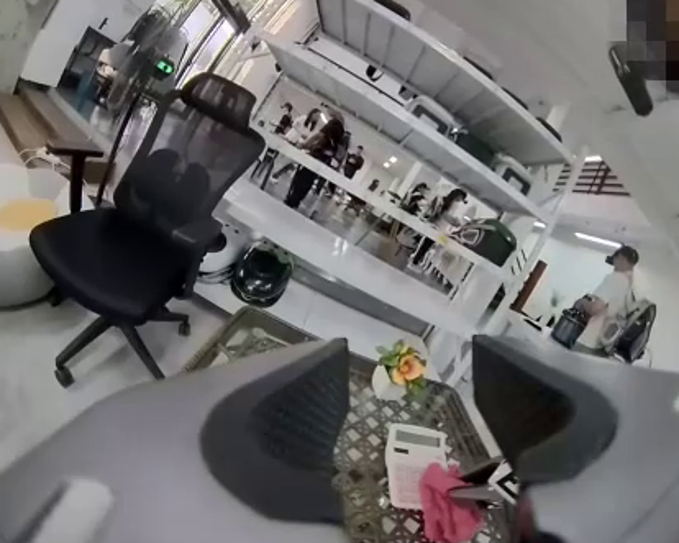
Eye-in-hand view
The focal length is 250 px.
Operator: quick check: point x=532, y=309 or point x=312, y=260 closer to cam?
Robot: Point x=312, y=260.
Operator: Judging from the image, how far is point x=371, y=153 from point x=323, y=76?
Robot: 586 cm.
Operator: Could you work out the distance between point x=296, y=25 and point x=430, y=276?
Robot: 708 cm.
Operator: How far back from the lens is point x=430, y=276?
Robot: 401 cm.
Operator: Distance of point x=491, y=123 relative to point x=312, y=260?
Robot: 138 cm.
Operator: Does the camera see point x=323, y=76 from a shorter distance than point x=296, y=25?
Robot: Yes.
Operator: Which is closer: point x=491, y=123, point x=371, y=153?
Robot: Point x=491, y=123.
